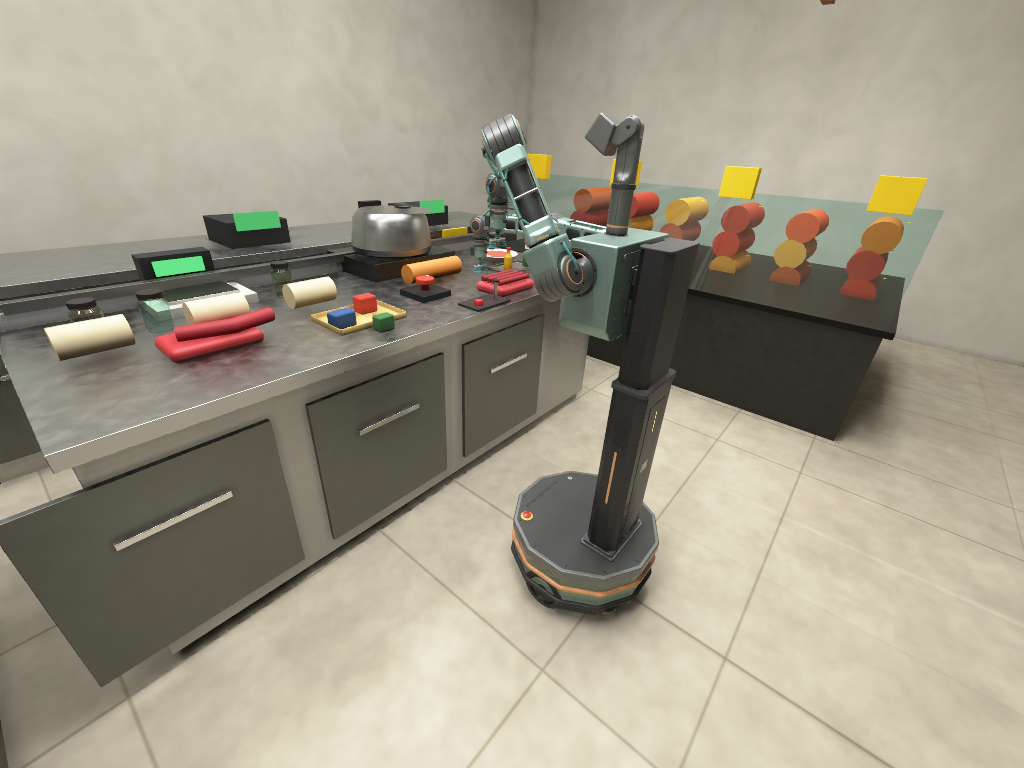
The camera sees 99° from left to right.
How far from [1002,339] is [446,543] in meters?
5.244

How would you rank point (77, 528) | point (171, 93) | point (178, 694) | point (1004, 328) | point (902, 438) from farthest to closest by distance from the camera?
point (1004, 328) → point (171, 93) → point (902, 438) → point (178, 694) → point (77, 528)

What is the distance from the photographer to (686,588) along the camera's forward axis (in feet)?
5.787

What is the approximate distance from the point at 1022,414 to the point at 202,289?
516.2 cm

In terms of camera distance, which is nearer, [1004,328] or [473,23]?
[1004,328]

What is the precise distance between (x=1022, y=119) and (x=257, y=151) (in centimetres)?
627.6

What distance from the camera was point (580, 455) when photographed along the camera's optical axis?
250.1 cm

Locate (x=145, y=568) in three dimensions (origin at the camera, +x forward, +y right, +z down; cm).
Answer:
(123.3, -102.3, 51.5)

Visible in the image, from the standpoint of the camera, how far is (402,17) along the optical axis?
443.1cm

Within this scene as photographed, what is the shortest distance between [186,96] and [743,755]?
5.021 m

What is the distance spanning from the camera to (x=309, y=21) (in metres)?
3.835

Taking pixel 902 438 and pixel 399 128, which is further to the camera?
pixel 399 128

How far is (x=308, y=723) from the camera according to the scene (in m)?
1.300

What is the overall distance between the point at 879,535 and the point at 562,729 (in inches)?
69.55

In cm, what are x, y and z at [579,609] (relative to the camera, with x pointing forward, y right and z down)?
(160.3, 24.5, 81.9)

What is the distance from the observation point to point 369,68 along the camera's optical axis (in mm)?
4352

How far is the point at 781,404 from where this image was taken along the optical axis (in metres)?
2.868

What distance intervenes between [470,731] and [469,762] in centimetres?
7.4

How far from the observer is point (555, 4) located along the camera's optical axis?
5.478 meters

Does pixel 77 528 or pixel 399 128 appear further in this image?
pixel 399 128

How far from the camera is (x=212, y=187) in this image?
3.702 metres

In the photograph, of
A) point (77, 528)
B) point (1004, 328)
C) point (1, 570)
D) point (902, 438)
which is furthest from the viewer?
point (1004, 328)

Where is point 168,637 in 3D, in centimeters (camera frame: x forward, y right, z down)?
(135.2, -105.2, 77.6)
